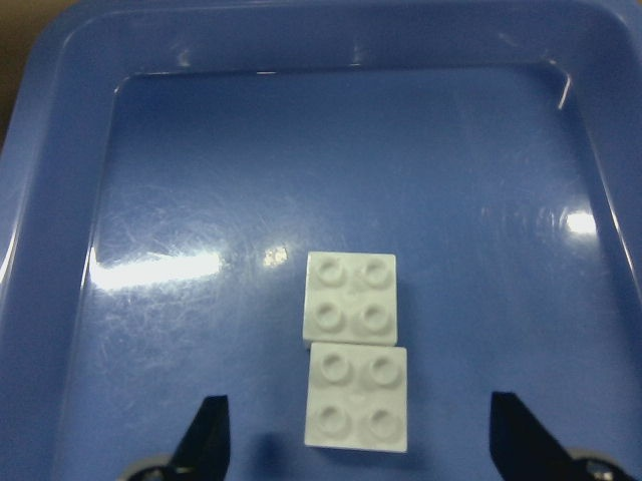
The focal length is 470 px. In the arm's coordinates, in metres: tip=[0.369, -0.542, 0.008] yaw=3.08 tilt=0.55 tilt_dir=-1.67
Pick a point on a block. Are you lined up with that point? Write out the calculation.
Block: pixel (357, 383)
Going straight down, the gripper lands at: (357, 408)
Gap right in the picture ≈ 0.000 m
Gap up in the picture ≈ 0.007 m
Picture right, in the arm's axes = (cos(yaw), sin(yaw)) = (cos(3.08), sin(3.08)) = (-0.998, 0.062)
Picture up, in the arm's axes = (-sin(yaw), cos(yaw)) = (-0.062, -0.998)
Move = gap right · picture right + gap up · picture up = 0.000 · (-0.998, 0.062) + 0.007 · (-0.062, -0.998) = (0.000, -0.007) m
Target = tip + move = (0.369, -0.542) + (0.000, -0.007) = (0.369, -0.549) m
Distance to move = √(0.000² + (-0.007)²) = 0.007 m
Lined up (within 0.02 m)? 0.007 < 0.02, so yes
